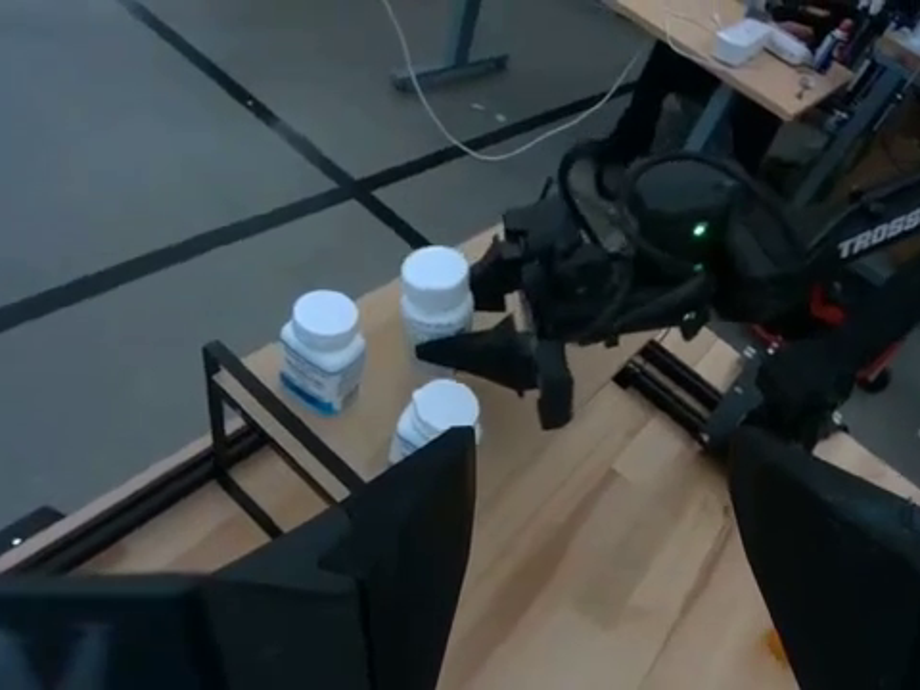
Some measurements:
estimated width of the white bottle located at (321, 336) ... 52 millimetres.
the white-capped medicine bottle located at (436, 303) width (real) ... 50 millimetres.
